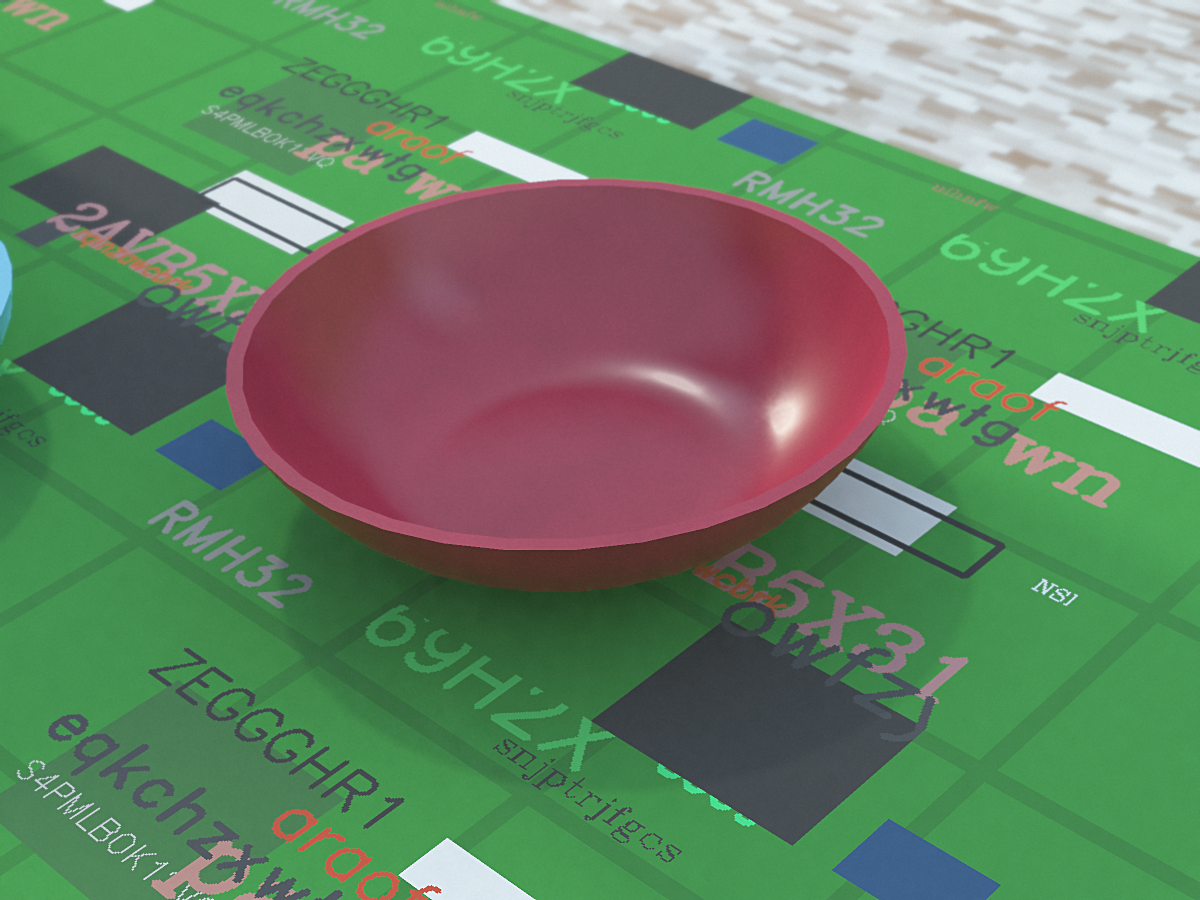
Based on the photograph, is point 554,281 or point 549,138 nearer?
point 554,281

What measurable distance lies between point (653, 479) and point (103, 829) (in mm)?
122

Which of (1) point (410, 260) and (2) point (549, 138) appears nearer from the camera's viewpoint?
(1) point (410, 260)

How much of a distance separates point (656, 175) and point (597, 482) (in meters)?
0.13

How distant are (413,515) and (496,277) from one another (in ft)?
0.21

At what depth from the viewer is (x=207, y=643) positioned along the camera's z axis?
37.1 centimetres

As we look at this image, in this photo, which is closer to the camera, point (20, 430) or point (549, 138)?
point (20, 430)

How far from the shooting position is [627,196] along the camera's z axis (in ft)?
1.42

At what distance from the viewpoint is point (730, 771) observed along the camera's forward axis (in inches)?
13.37

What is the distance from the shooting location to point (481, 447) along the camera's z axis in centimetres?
40.9

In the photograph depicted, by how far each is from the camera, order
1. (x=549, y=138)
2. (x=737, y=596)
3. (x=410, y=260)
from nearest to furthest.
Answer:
1. (x=737, y=596)
2. (x=410, y=260)
3. (x=549, y=138)

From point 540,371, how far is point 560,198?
3.7 cm

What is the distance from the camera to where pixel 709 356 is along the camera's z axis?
16.68 inches

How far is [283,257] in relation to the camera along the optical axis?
480 mm

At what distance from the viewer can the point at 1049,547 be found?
1.256 ft

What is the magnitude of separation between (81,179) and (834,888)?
0.29 meters

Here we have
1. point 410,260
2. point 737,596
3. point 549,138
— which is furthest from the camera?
point 549,138

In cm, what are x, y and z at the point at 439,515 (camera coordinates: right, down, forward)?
(-3.0, 1.2, 39.2)

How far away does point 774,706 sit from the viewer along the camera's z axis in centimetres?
35.2

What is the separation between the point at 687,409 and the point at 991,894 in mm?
132

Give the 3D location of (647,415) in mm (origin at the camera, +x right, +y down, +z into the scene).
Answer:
(9, -7, 415)

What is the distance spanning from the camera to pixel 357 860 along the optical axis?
327mm

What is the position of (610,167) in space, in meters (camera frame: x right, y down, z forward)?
(0.003, -0.068, 0.509)
